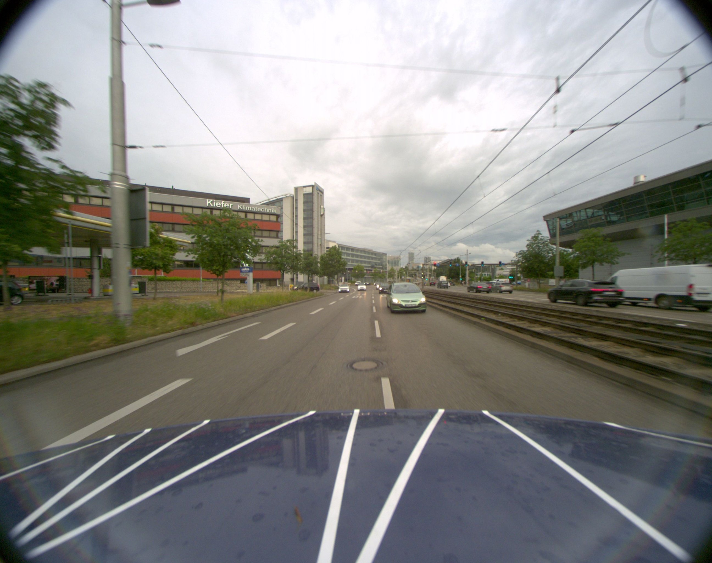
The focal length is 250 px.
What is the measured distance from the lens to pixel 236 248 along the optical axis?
43.5ft

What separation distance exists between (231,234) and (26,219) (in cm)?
662

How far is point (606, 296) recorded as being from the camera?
44.5 feet

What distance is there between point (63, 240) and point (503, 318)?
578 inches

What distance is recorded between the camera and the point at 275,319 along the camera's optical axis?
12.7 metres

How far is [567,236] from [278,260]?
58.2 meters

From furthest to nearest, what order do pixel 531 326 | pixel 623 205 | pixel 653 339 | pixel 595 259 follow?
pixel 623 205
pixel 595 259
pixel 531 326
pixel 653 339

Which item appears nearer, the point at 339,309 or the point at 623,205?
the point at 339,309

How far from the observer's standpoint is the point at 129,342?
699 cm

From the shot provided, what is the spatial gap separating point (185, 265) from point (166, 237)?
3716cm

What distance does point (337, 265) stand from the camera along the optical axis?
199 ft

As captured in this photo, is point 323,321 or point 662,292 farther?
point 662,292

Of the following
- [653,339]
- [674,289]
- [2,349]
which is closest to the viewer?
[2,349]

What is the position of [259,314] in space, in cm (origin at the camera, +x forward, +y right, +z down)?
(1426, -559, 175)

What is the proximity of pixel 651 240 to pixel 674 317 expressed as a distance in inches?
1747

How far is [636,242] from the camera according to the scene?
42.4m

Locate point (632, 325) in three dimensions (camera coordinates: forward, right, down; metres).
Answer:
(8.68, 9.56, 1.42)

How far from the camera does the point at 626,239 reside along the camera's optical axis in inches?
1698

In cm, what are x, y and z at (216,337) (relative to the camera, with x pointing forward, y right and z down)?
(844, -476, 180)

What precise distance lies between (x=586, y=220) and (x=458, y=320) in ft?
180

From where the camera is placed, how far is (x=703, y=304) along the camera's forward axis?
12268 mm

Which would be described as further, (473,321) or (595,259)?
(595,259)

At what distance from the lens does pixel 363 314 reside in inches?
531
